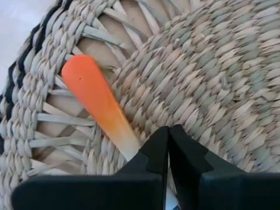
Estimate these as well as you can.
As seen in the photo, which lies farther from the camera: the point at <173, 58> or the point at <127, 194>?
The point at <173, 58>
From the viewpoint of this shot, is the orange-handled utensil at <96, 102> under 10 in away? Yes or no?
Yes
Please report the distance between the lens and the point at <22, 132>.
4.8 in
